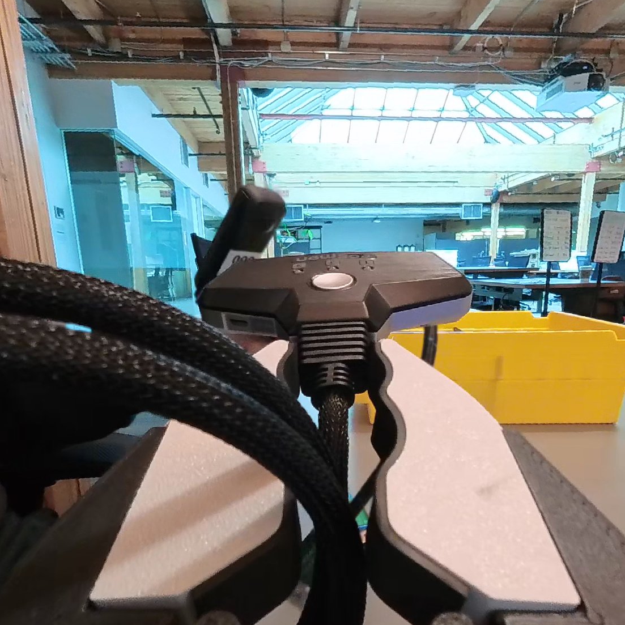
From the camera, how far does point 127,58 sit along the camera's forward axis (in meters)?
5.172

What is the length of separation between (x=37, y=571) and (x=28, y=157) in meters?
1.011

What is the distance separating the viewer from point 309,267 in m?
0.180

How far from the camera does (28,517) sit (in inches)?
16.03

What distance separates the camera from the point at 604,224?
290.6 cm

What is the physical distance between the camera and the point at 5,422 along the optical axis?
42.7cm

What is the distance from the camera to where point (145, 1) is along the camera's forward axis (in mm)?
4953

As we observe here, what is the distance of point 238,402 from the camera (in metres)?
0.069

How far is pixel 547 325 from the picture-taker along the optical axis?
641 millimetres

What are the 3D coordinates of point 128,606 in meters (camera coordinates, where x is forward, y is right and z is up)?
(0.058, -0.025, -0.040)

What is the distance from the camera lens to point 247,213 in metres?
0.394

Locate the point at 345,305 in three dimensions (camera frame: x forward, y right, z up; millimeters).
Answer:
(150, 11, 1)

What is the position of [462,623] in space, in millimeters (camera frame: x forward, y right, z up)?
(53, 20, -41)
